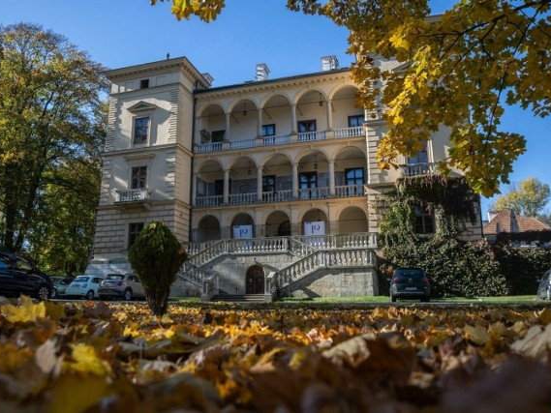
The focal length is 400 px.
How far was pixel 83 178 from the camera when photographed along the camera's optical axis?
1243 inches

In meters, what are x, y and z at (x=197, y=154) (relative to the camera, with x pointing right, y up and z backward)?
(-6.15, 4.11, -31.51)

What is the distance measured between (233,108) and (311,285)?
1786cm

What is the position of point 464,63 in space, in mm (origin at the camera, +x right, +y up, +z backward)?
(2811, 2133, -5926)

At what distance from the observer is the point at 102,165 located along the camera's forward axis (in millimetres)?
32721

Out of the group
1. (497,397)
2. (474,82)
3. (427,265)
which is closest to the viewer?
(497,397)

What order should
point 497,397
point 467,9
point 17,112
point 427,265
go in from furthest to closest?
point 17,112 > point 427,265 > point 467,9 > point 497,397

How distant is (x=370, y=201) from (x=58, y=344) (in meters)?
25.3

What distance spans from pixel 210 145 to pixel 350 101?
11.3 metres

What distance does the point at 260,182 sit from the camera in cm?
3008

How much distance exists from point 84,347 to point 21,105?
35.8 m

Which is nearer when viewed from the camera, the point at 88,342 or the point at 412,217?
the point at 88,342

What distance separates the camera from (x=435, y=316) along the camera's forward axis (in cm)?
329

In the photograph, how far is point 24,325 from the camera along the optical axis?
1837 mm

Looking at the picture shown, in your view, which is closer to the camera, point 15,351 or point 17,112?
point 15,351

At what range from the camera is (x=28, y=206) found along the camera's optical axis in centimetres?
2830

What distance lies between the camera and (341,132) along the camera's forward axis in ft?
94.8

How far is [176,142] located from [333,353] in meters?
29.6

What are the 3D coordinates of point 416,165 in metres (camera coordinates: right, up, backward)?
(8.81, 2.54, -24.84)

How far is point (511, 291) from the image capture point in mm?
22261

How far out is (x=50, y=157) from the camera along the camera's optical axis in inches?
1200

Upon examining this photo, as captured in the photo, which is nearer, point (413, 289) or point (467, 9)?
point (467, 9)

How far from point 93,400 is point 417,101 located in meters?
6.21
